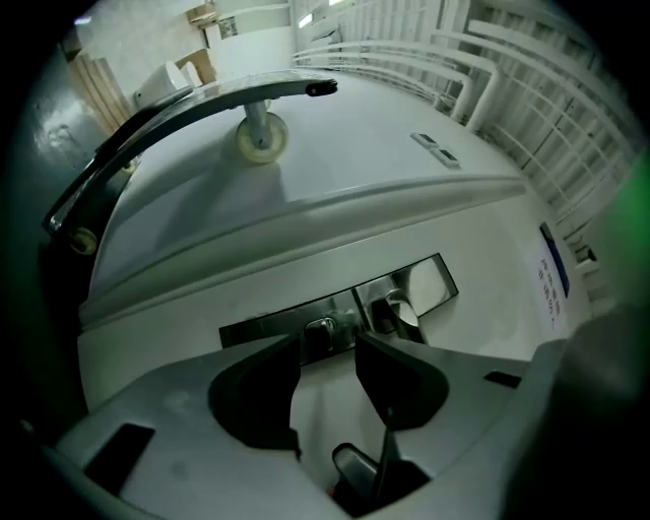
**From the camera, how far is the spot at pixel (305, 216)? (in centimeters) No need to be exact. Reply in plain English.**
The spot at pixel (305, 216) sits about 25 cm away.

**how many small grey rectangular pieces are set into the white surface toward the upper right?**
two

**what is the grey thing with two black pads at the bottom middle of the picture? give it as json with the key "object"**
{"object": "gripper"}

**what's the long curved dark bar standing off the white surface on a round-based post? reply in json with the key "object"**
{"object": "handle"}

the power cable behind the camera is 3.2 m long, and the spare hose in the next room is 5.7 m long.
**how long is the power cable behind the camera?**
3.2 m

**Which of these is closer to the viewer: the handle at (402, 311) or the spot at pixel (430, 294)? Reply in plain English.**
Going with the handle at (402, 311).

**Say the depth of the lock plate at (259, 329). (in centimeters) No need to be exact. Reply in plain English.**
Roughly 16 cm from the viewpoint.

